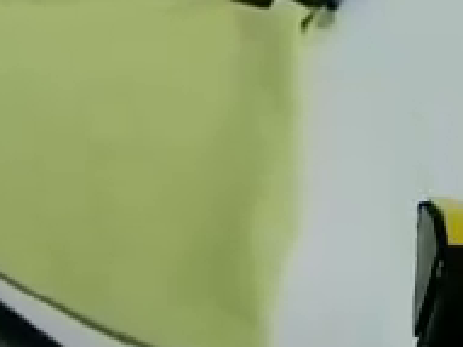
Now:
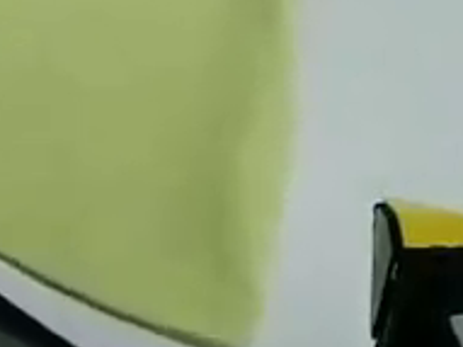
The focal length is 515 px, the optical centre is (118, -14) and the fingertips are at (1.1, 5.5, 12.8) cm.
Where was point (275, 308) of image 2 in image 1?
[283, 346]
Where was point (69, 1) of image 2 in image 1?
[97, 71]
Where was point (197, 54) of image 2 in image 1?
[214, 123]
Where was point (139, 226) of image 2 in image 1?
[160, 272]
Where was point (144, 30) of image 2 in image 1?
[166, 100]
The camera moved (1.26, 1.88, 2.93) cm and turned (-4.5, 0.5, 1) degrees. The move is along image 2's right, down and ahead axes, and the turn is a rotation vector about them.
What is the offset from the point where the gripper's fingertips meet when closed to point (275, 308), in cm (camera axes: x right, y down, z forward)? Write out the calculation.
Match in image 1: (283, 346)
Lens distortion: too large to triangulate
Depth ≈ 16.0 cm
Right of the camera ≈ 5.9 cm
Down from the camera ≈ 12.2 cm
Offset = (right, down, depth) - fingertips = (5.9, 12.2, 16.0) - (1.1, 5.5, 12.8) = (4.8, 6.7, 3.2) cm
If I closed now, would that point be between the fingertips? no
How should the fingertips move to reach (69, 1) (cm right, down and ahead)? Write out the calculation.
Match in image 1: (97, 71)
Lens distortion: small
Corrected for the turn = (97, 71) rotated by (4.5, -0.5, -1) degrees = (94, 30)
Parallax in y = 30 - 1 = 29 px
Pixels from centre = 30 - (-14) = 44 px
Depth = (focal length · move down - pixels from centre · move ahead) / parallax = (515 · 1.88 - 44 · 2.93) / 29 = (968.2 - 128.92) / 29 = 839.28 / 29 = 28.9 cm
Right of the camera = (x - centre x) · depth / focal length = (69 - 118) · 28.9 / 515 = -2.7 cm
Down from the camera = (y - centre y) · depth / focal length = (1 - (-14)) · 28.9 / 515 = 0.8 cm
Offset = (right, down, depth) - fingertips = (-2.7, 0.8, 28.9) - (1.1, 5.5, 12.8) = (-3.8, -4.7, 16.1) cm
If I closed now, would that point be between the fingertips? no
